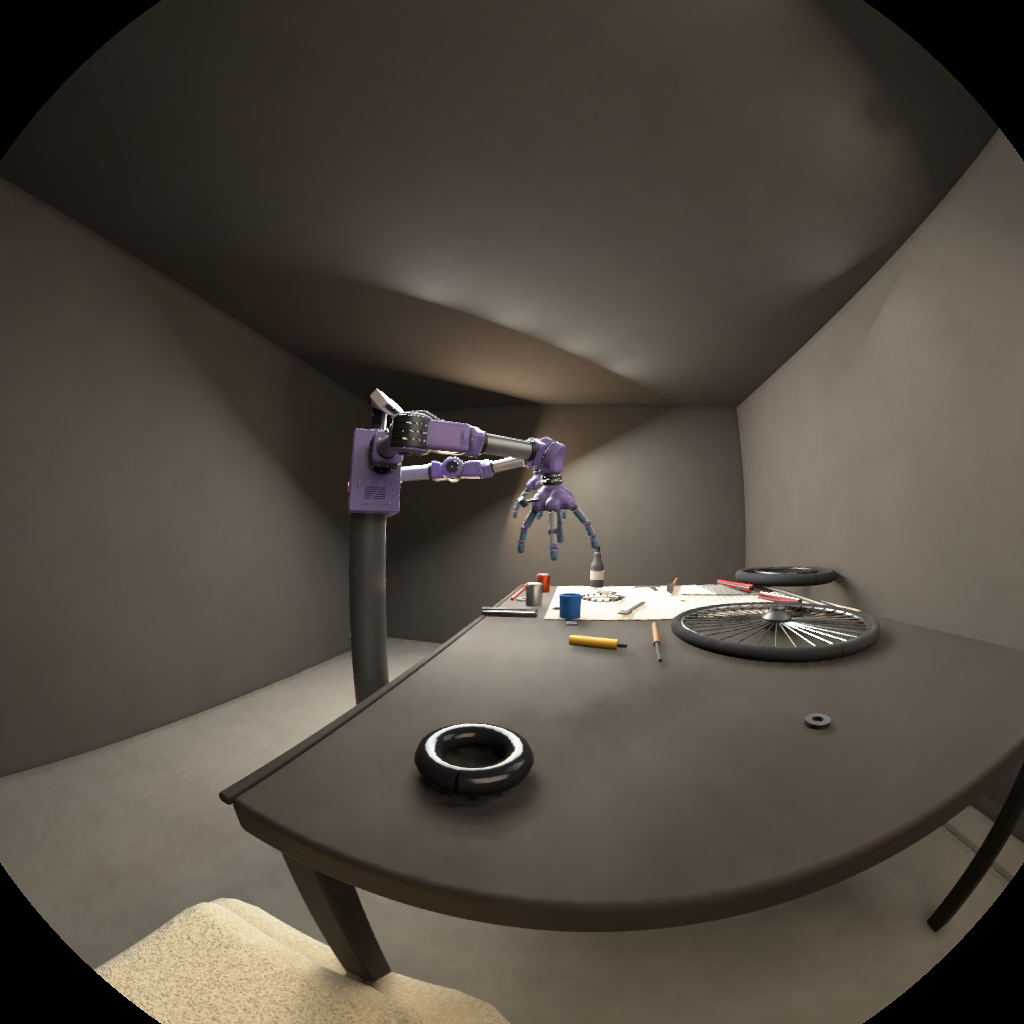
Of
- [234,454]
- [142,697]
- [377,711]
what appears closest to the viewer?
[377,711]

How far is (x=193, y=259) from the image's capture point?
1.019 metres

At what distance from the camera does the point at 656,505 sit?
3.159 metres

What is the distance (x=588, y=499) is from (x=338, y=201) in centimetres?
287.2

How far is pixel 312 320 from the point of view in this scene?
5.929 feet

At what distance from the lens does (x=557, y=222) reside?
1189 mm

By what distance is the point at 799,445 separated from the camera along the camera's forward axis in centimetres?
202.0

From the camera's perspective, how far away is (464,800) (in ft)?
1.034

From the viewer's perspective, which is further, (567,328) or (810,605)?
(567,328)

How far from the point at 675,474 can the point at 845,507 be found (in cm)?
169.9

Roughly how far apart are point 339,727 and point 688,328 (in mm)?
2423

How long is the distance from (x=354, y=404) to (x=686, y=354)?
2.741 meters

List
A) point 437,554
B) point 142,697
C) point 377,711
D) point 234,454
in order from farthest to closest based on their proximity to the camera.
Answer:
point 437,554 → point 234,454 → point 142,697 → point 377,711

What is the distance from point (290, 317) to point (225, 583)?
5.243 ft

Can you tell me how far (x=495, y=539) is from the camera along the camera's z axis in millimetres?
3391

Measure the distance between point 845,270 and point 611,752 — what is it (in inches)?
85.72

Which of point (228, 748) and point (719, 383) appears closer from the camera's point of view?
point (228, 748)

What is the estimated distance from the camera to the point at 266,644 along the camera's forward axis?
1.971 metres

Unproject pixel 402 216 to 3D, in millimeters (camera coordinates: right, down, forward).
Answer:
(-438, -1181, 1124)

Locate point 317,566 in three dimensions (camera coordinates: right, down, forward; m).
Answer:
(-1.493, 0.418, 2.587)

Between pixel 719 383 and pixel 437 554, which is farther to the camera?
pixel 437 554

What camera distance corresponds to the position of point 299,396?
232.4cm

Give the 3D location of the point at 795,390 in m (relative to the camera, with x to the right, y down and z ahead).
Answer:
(1.975, -0.846, 1.988)
